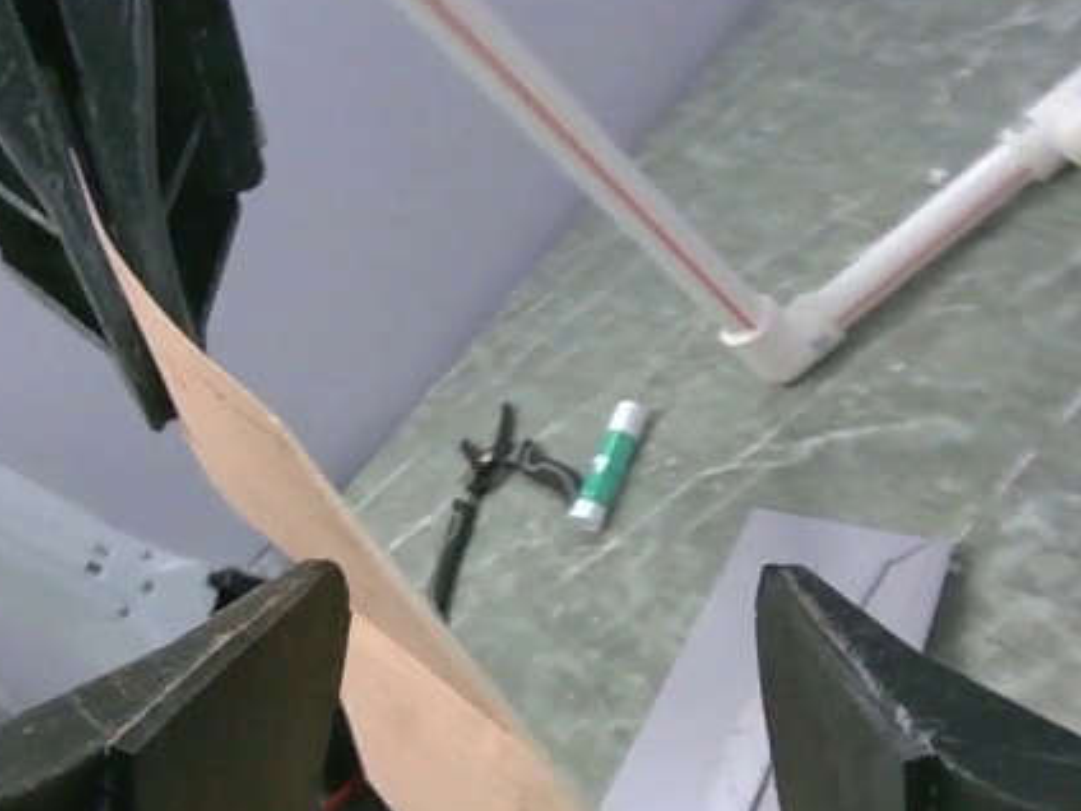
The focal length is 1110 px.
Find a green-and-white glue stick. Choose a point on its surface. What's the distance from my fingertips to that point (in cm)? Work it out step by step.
Where the fingertips would meet: pixel (550, 588), depth ≈ 14.9 cm
Green-and-white glue stick: pixel (631, 416), depth ≈ 67.5 cm
Ahead = object depth - fingertip depth = 67.5 - 14.9 = 52.6 cm
Right of the fingertips ≈ 2.8 cm
Down from the fingertips ≈ -3.8 cm
Distance = √(ahead² + right² + down²) = √(52.6² + 2.8² + (-3.8)²) = 52.8 cm
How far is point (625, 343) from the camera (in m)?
0.748
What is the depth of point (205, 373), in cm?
18.5
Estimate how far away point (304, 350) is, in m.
0.881
